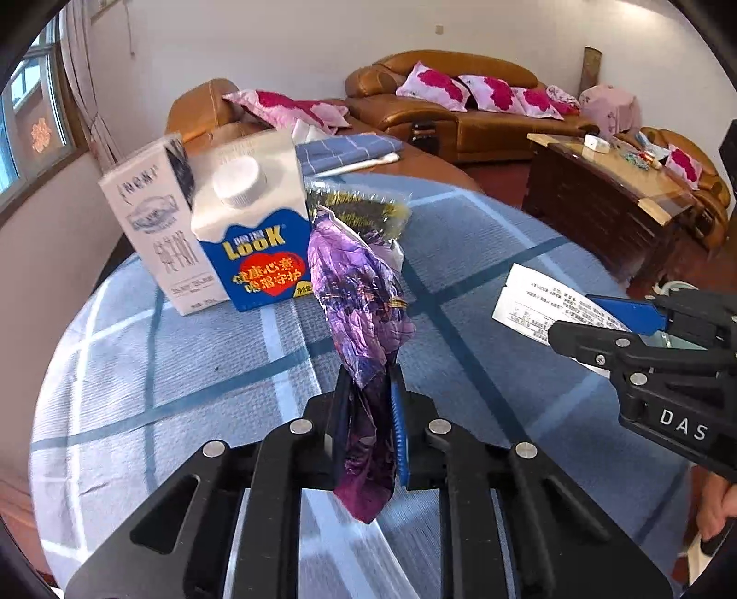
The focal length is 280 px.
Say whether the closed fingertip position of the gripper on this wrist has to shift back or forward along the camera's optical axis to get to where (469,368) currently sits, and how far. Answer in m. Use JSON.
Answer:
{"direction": "forward", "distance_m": 0.022}

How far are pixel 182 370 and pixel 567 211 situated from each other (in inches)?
58.59

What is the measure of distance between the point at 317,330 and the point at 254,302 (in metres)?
0.054

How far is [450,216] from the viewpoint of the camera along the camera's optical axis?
0.239 metres

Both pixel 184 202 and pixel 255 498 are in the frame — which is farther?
pixel 184 202

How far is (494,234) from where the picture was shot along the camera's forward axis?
21.8 centimetres

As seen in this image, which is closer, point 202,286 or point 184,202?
point 184,202

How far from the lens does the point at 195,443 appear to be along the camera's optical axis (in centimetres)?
13.1

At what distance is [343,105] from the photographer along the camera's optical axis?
1.713m

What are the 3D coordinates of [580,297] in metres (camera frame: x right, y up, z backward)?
(0.117, 0.003, -0.126)

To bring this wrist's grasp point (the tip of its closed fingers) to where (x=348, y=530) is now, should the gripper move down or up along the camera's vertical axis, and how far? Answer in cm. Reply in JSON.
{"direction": "down", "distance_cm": 7.1}

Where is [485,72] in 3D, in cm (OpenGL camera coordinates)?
(101.0, 200.7, -170.3)

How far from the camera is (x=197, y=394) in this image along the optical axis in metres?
0.152

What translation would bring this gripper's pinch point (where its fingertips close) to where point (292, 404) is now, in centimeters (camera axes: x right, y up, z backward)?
(-4.2, -2.2, -1.7)

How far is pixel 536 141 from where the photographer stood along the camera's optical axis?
103.5 centimetres

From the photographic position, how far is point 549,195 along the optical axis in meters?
1.133

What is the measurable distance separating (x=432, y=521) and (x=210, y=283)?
202mm

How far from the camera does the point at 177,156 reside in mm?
125

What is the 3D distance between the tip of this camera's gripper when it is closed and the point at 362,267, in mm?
52

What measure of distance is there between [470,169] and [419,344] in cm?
189.3

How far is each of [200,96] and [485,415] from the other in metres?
1.412

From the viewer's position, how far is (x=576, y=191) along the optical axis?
963 mm

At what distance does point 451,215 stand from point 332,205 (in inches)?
4.19

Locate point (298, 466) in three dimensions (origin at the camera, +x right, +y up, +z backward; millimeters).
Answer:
(-18, -42, -63)

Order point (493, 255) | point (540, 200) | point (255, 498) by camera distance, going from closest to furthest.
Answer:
point (255, 498) < point (493, 255) < point (540, 200)

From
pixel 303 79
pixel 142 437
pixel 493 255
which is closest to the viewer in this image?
pixel 142 437

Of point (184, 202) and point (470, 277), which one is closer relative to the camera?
point (184, 202)
